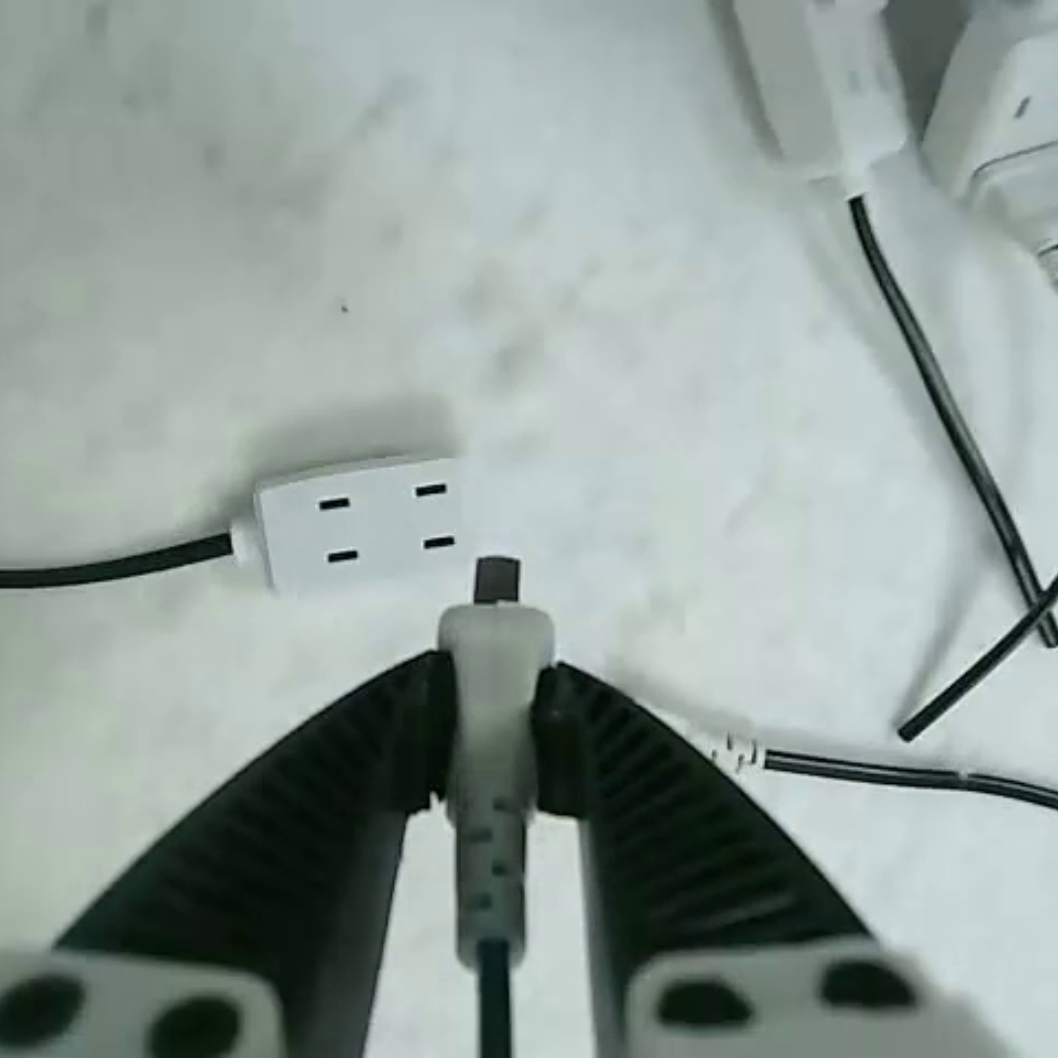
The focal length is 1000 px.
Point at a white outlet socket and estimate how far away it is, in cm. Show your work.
Position in the image: (355, 525)
Edges: (261, 540), (462, 502)
Span in the image = sqrt((462 - 261)^2 + (540 - 502)^2) = 205 px
Physical span ≈ 5.0 cm
Distance from the camera = focal length * physical span / span in the image = 1000 * 5.0 / 205 = 24.4 cm
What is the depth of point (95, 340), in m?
0.242
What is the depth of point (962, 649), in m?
0.278
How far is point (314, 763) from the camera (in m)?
0.111
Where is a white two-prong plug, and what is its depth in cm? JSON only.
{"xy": [499, 633], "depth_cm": 13.3}
